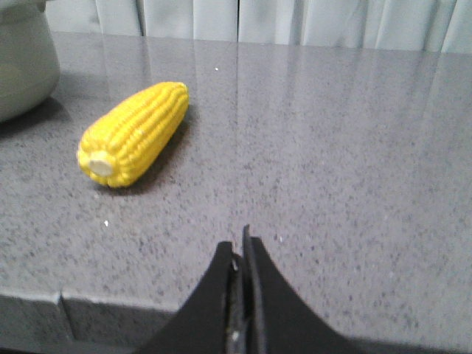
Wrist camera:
left/right shift for the corn at <122, 144>: 82 millimeters left.
